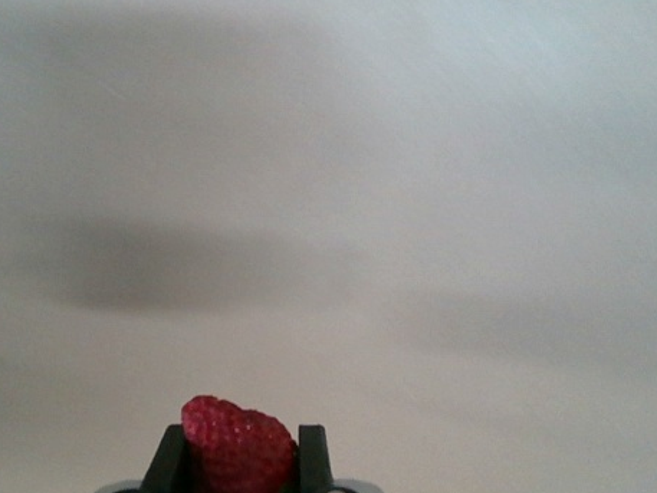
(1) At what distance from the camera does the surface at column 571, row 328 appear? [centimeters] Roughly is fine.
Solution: 29
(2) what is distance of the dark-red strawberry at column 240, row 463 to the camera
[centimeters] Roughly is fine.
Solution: 14
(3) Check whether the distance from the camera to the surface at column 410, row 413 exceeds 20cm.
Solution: yes
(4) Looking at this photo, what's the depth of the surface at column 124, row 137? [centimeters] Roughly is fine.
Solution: 24
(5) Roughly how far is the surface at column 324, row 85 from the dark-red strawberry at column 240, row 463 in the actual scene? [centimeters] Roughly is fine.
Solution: 16
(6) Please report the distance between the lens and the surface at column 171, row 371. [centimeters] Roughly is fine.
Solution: 29
